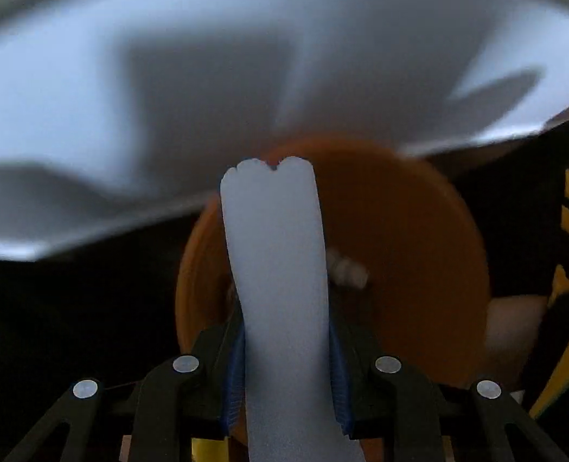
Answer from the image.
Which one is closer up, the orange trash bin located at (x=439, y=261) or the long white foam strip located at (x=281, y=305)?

Should be the long white foam strip.

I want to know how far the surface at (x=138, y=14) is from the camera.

Estimated at 117 millimeters.

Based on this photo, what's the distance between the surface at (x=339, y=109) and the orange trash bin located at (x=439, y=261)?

It's about 167 millimeters.

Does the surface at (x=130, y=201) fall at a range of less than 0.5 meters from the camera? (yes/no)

Yes

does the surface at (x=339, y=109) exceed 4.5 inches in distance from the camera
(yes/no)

Yes

